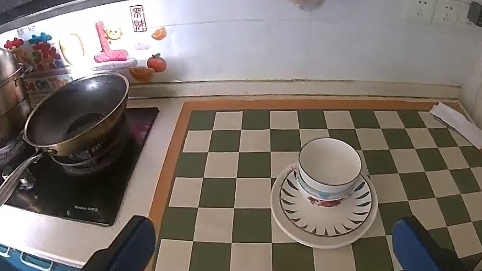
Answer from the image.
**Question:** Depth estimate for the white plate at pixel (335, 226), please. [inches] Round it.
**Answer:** The camera is 21in from the white plate at pixel (335, 226).

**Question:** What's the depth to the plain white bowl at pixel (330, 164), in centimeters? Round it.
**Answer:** 53cm or so.

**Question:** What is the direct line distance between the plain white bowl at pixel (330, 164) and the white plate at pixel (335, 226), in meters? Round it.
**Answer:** approx 0.12m

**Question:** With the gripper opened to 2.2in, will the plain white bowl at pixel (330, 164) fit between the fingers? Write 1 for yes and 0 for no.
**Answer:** 0

